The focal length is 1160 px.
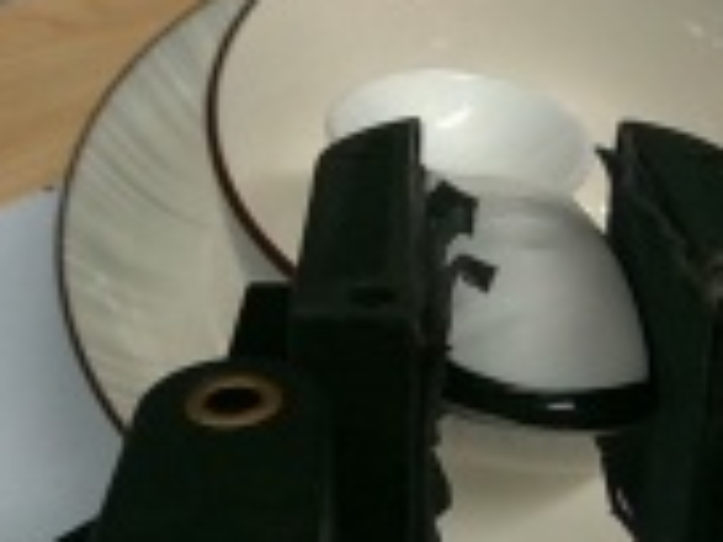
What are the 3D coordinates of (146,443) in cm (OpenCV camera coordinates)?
(-1.3, 1.0, 7.0)

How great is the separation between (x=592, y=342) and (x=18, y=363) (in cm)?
17.7

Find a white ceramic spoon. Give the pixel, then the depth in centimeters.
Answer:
(507,247), 10.7 centimeters

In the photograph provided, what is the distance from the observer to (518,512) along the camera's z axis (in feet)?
0.693

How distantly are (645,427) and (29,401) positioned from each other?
0.173 meters

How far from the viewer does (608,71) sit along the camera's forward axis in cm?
23.4

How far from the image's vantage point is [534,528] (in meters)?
0.209

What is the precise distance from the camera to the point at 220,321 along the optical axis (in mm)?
240

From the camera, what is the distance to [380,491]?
0.081m

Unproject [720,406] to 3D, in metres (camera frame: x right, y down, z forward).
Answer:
(0.025, 0.009, 0.080)

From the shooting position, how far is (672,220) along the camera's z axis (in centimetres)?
9.2

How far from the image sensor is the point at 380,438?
0.080 m

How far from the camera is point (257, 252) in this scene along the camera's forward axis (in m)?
0.175

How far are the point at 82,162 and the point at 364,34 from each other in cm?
6.3
